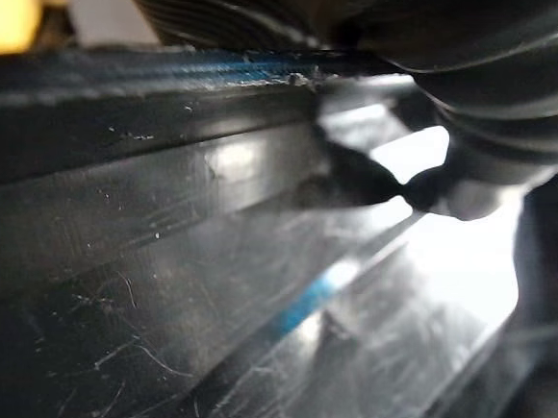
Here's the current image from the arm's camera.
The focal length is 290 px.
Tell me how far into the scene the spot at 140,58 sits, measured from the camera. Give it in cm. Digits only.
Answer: 5
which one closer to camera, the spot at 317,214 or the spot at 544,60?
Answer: spot at 544,60
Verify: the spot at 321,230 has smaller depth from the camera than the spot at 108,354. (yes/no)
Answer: No.
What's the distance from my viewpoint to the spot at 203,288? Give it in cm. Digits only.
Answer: 7
